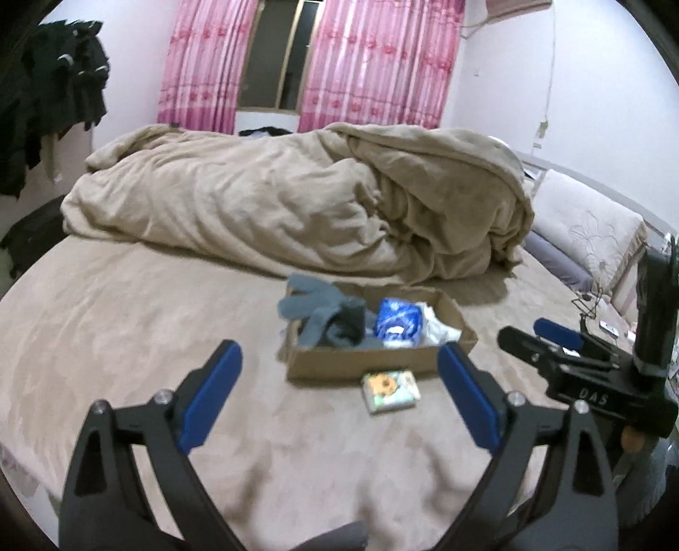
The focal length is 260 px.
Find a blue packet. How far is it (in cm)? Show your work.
Position in the image: (399, 318)
Opposite edges: (376, 320), (421, 327)
Apparent size = √((421 − 376)² + (327 − 320)²) = 46 px
Physical size ≈ 6.1 cm
Depth = focal length × physical size ÷ apparent size = 260 × 6.1 ÷ 46 = 34.5 cm
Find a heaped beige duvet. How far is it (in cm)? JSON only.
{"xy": [404, 203], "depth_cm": 48.6}
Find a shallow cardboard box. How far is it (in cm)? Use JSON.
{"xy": [312, 364], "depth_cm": 26.6}
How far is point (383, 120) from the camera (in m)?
2.352
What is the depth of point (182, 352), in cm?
27.6
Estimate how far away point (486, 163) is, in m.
0.353
